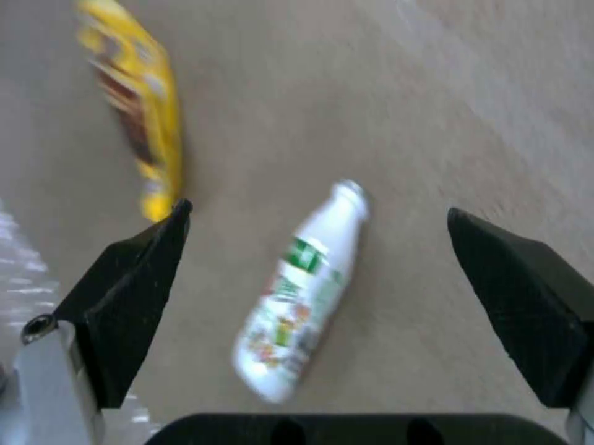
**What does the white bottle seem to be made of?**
It seems to be made of plastic.

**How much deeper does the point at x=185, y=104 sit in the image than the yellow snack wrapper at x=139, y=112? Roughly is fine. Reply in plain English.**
Measured from the camera, the point at x=185, y=104 sits behind the yellow snack wrapper at x=139, y=112 by 37 millimeters.

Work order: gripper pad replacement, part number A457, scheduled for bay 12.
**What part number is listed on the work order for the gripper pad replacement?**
The part number listed is A457.

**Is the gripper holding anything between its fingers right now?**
No, nothing is held between the gripper's fingers.

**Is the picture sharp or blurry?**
The picture is rather blurry, especially toward the yellow item at the upper left.

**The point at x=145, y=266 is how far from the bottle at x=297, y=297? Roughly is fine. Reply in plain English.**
The bottle at x=297, y=297 and the point at x=145, y=266 sit about 128 millimeters from each other.

